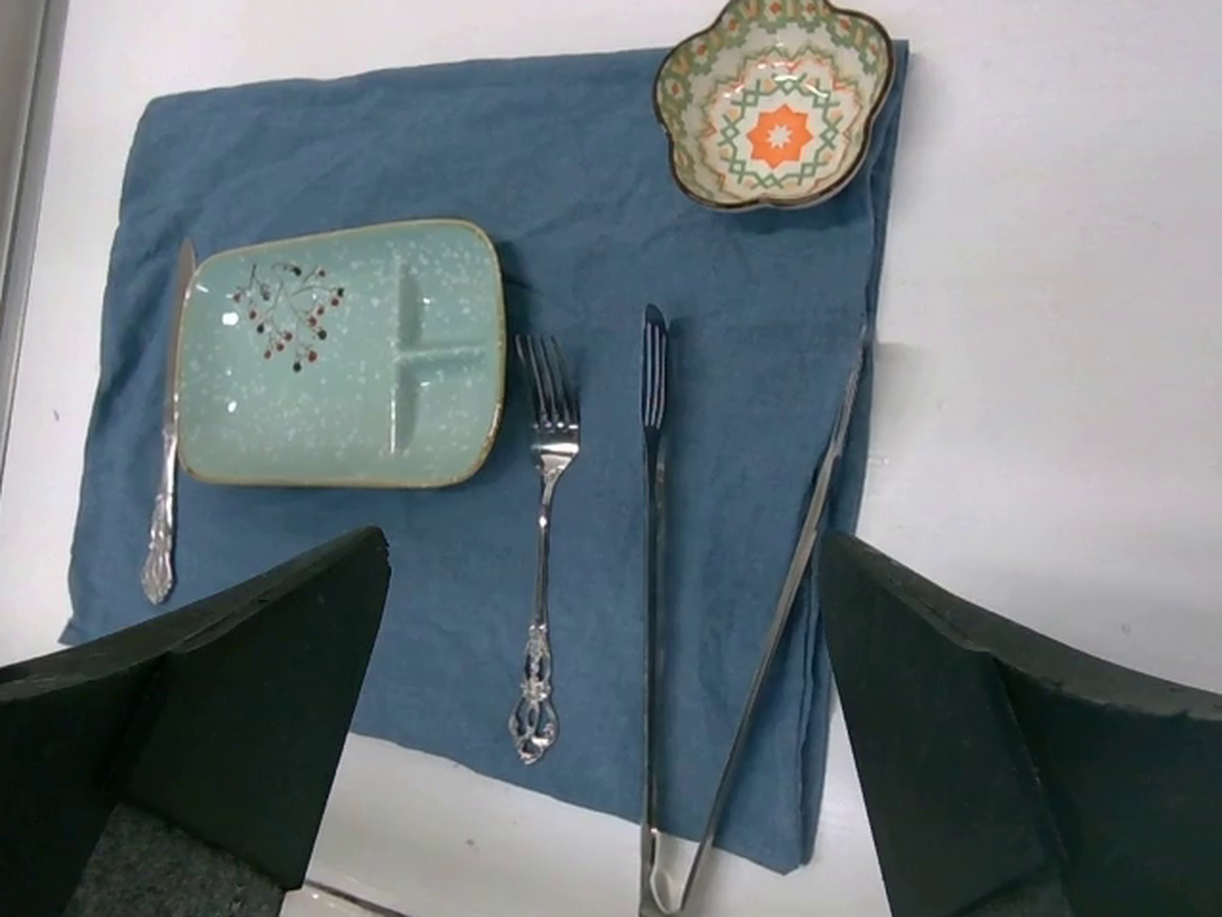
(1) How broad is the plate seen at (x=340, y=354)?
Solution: About 13.7 centimeters.
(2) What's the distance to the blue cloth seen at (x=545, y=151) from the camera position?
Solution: About 38.0 centimeters.
